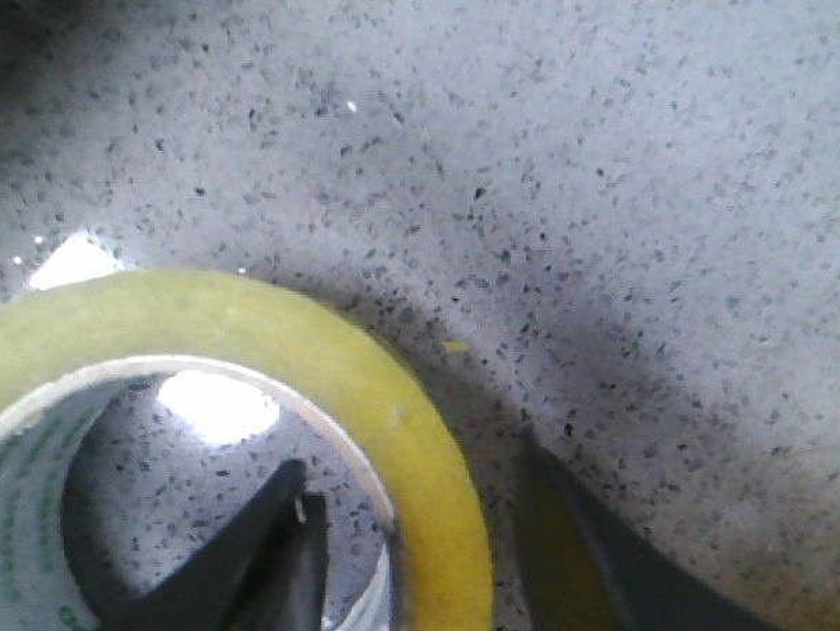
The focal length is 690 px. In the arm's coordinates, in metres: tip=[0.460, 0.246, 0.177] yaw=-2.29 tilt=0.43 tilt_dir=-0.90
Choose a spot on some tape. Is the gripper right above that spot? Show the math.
Tape: pixel (81, 338)
Going straight down, the gripper lands at: (421, 505)
Offset right in the picture: about -0.055 m
Offset up in the picture: about 0.030 m
Picture right, in the arm's axes = (cos(yaw), sin(yaw)) = (cos(-2.29), sin(-2.29)) = (-0.659, -0.752)
Picture up, in the arm's axes = (-sin(yaw), cos(yaw)) = (0.752, -0.659)
Move = offset right * picture right + offset up * picture up = -0.055 * (-0.659, -0.752) + 0.030 * (0.752, -0.659) = (0.059, 0.022) m
New position = tip + move = (0.460, 0.246) + (0.059, 0.022) = (0.519, 0.268) m
Length of the move = sqrt(0.059^2 + 0.022^2) = 0.063 m
Lined up (within 0.02 m)? 0.063 >= 0.02, so no
